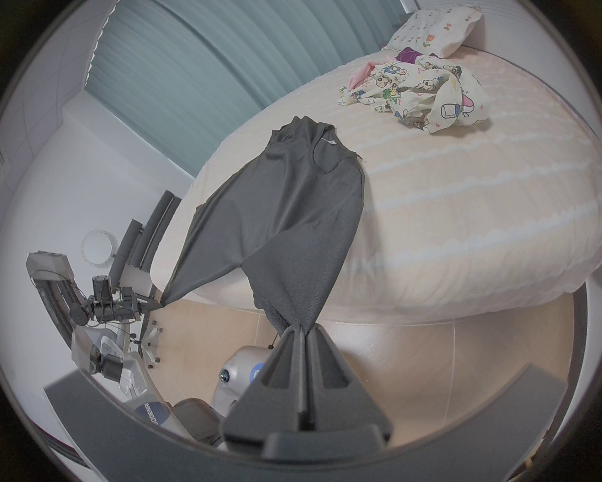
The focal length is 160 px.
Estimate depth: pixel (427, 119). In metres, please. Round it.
The estimated depth of pixel (427, 119) from the camera is 0.18 metres.
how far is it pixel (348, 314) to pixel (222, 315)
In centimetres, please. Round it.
Pixel (348, 314) and pixel (222, 315) sit about 93 centimetres from each other.
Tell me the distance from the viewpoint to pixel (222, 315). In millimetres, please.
Pixel (222, 315) lies at roughly 904 millimetres from the camera.
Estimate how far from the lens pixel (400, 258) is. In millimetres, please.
In camera coordinates, pixel (400, 258) has a depth of 164 millimetres.
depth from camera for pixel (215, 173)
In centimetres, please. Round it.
From where the picture was taken, pixel (215, 173) is about 81 centimetres away.
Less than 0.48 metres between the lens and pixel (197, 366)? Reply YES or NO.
NO.
